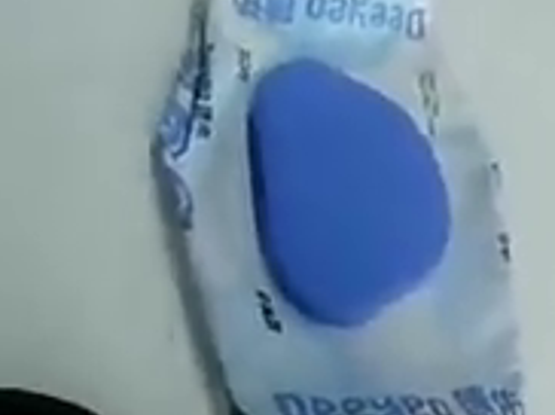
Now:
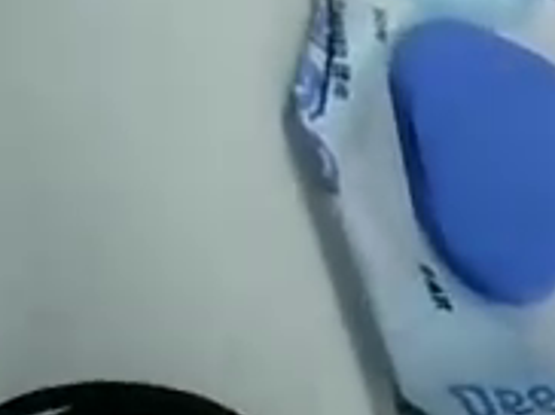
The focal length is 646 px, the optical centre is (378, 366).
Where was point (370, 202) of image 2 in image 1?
[219, 233]
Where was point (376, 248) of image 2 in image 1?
[219, 276]
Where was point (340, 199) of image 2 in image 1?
[192, 232]
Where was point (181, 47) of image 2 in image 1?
[68, 83]
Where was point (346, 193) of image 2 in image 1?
[198, 226]
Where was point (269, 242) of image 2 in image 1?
[131, 267]
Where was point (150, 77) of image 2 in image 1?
[40, 112]
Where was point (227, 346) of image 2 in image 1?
[91, 357]
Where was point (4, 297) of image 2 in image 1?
out of view
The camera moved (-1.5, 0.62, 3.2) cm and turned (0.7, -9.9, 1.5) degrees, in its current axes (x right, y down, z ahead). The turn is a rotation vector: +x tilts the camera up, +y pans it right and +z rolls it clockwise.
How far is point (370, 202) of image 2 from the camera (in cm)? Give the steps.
Same point in image 1: (219, 233)
Lens distortion: too large to triangulate
Depth by eye ≈ 17.6 cm
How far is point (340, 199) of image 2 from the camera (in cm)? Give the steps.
Same point in image 1: (192, 232)
Lens distortion: too large to triangulate
Depth by eye ≈ 17.0 cm
